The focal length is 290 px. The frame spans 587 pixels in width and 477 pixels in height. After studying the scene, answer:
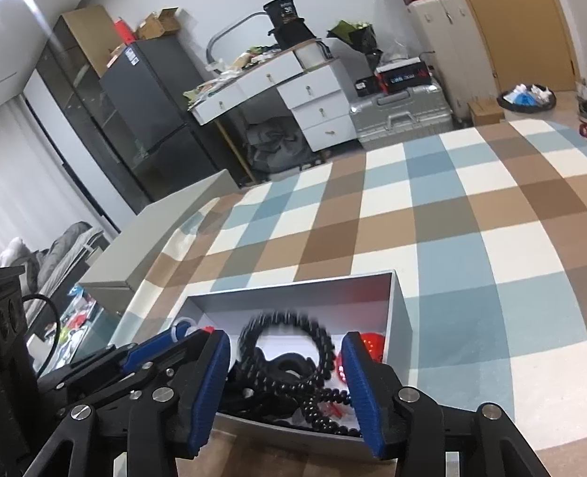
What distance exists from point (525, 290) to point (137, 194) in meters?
2.94

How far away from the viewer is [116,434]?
0.06 meters

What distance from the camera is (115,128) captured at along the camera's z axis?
205.9 centimetres

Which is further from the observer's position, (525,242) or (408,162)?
(408,162)

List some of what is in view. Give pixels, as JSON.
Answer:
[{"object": "open grey box", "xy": [398, 306]}, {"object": "black bead bracelet", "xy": [287, 340]}]

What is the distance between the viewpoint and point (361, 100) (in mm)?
1286

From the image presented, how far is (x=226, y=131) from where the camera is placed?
1.91 m

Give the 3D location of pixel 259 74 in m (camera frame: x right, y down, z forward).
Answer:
(-0.188, -0.949, 1.469)

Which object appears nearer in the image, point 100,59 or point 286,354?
point 286,354

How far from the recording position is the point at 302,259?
323 mm

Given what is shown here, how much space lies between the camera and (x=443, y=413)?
0.217 feet

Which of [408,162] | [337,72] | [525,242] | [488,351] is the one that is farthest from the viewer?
[337,72]

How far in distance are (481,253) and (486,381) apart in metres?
0.11

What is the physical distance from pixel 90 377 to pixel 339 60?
1945 millimetres

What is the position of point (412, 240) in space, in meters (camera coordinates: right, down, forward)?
(0.115, 0.000, 0.264)

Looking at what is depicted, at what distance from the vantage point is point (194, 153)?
195.0cm

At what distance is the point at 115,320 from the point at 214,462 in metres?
0.82

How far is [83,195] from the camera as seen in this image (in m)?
2.63
